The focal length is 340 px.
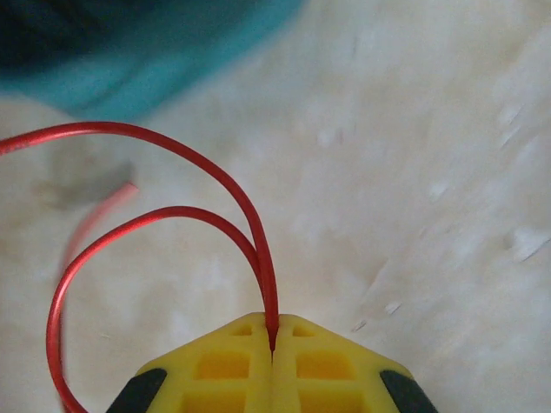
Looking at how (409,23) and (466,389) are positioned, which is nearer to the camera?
(466,389)

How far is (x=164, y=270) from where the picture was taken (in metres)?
0.157

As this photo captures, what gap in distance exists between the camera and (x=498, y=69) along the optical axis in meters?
0.157

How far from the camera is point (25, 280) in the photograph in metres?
0.162

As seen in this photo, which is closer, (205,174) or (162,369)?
(162,369)

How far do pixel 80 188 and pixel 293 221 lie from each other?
0.106 m

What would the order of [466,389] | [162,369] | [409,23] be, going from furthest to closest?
[409,23] → [466,389] → [162,369]

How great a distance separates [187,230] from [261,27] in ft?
0.330

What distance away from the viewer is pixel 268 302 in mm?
85

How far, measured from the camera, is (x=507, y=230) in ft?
0.485

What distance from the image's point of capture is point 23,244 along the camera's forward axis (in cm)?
16.4

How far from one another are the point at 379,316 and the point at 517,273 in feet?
0.200

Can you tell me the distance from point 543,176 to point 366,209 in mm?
78

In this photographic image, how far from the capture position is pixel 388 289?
14.9cm

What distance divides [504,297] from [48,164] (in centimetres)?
22.1

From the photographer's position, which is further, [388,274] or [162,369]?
[388,274]

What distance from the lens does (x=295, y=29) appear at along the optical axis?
16.8 centimetres

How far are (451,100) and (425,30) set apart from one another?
0.119 ft

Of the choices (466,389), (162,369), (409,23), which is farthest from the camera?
(409,23)

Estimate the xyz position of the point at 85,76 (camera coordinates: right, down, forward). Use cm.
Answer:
(-9.4, -6.5, 16.7)

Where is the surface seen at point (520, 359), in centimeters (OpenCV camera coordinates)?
(10.1, 6.3, 14.1)

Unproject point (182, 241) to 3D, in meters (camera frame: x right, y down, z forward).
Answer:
(-0.043, 0.016, 0.159)

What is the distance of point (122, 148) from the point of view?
0.167m
